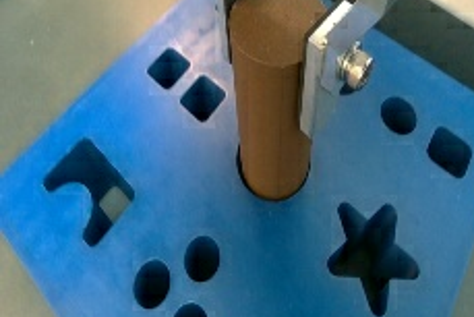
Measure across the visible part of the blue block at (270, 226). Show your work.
Real size ≈ 24.5 cm
Opposite edges: (30, 149), (457, 287)
Size in the image = √((457 - 30)² + (287 - 149)²) = 449 px
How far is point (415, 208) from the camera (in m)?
0.176
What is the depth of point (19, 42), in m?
0.298
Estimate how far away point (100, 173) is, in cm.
22.1
